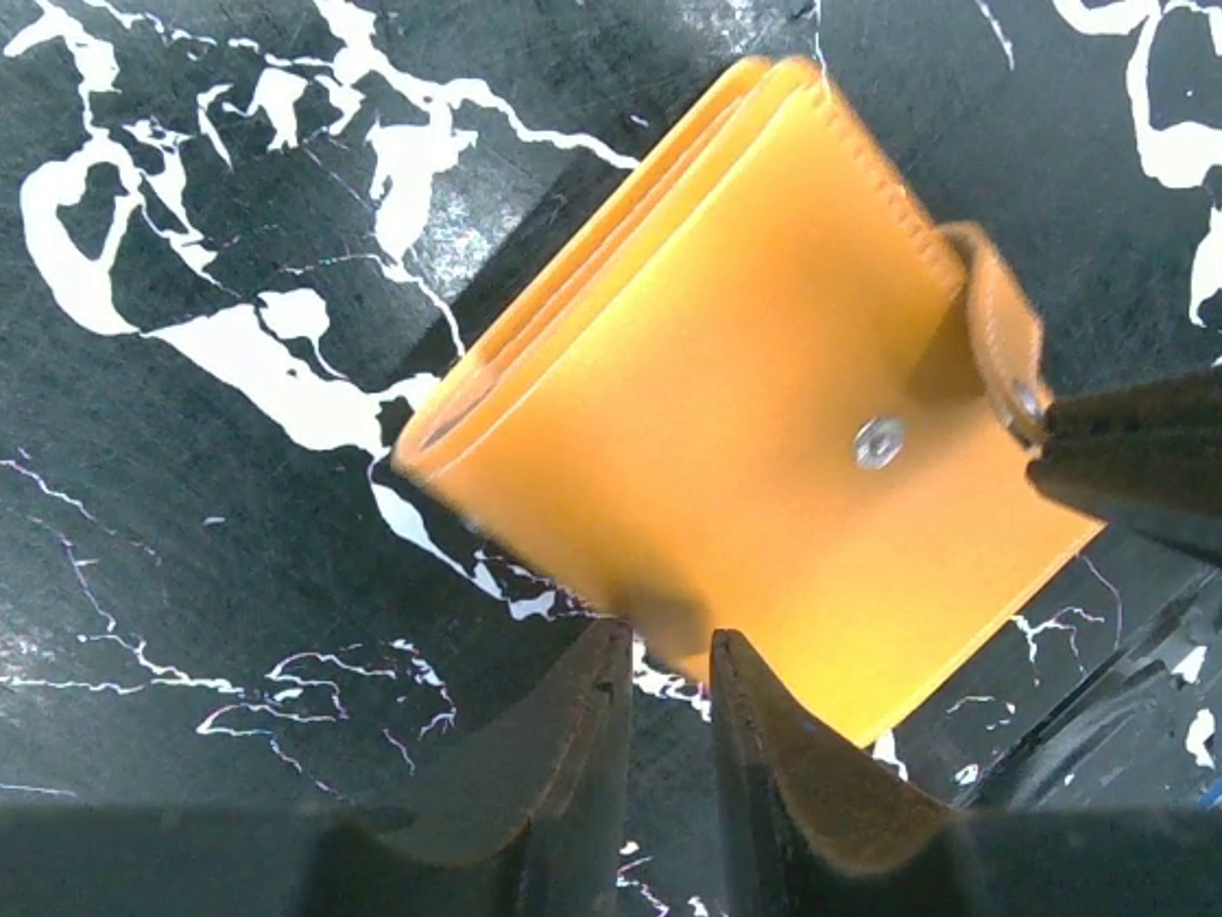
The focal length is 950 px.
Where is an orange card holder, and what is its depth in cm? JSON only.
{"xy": [712, 431], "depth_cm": 13.2}
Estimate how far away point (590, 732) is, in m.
0.101
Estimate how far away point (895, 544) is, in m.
0.152
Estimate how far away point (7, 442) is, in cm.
11.6
